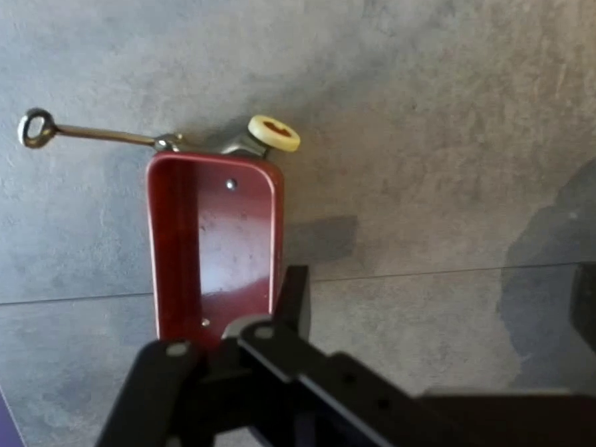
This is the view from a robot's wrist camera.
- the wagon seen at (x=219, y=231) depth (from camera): 20.3 centimetres
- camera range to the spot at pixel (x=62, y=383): 25.9 centimetres
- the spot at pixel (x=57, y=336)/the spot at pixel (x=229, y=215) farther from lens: the spot at pixel (x=57, y=336)
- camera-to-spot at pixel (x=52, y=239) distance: 22.0 centimetres
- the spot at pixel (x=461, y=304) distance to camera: 25.7 centimetres
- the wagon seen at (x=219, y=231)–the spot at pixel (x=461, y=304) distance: 13.7 centimetres
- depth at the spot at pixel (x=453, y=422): 7.9 centimetres
